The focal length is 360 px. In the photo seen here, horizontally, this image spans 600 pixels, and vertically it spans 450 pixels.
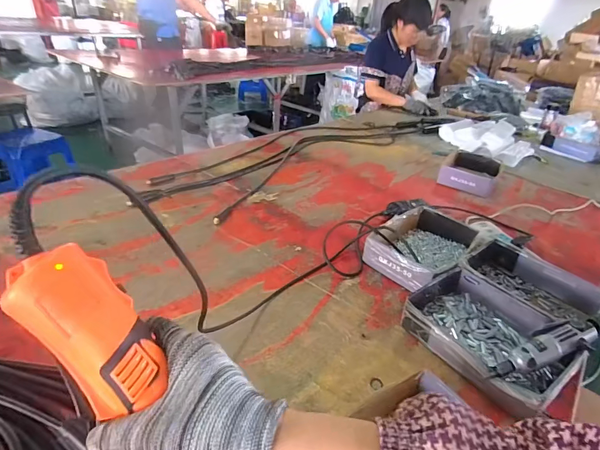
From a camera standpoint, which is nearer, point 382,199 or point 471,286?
point 471,286

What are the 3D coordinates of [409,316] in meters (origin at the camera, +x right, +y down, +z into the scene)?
(0.191, 0.158, 0.609)

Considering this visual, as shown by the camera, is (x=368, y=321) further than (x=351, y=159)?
No

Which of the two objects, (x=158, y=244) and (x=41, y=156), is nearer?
(x=158, y=244)

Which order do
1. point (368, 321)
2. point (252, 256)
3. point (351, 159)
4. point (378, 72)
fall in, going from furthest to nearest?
1. point (378, 72)
2. point (351, 159)
3. point (252, 256)
4. point (368, 321)

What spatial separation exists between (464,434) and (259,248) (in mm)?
657

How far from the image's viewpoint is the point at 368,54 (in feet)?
8.211

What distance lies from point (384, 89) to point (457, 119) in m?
0.566

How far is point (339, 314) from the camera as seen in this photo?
2.161 ft

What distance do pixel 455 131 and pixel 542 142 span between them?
0.658 metres

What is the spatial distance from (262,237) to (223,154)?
0.591 m

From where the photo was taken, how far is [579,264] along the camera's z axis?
896 mm

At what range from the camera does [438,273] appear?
2.241 feet

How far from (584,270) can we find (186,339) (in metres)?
1.027

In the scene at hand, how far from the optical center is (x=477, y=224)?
0.951 meters

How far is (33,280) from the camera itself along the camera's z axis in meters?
0.211

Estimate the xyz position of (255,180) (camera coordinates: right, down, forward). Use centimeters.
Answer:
(-13.3, -13.8, 113.3)

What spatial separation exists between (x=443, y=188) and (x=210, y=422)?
1171 mm

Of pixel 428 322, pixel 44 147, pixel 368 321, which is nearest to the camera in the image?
pixel 428 322

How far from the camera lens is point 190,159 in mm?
1253

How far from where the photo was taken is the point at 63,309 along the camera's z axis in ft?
0.704

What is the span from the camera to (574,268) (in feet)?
2.887

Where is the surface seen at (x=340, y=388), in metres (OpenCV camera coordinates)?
(0.061, 0.241, 0.531)
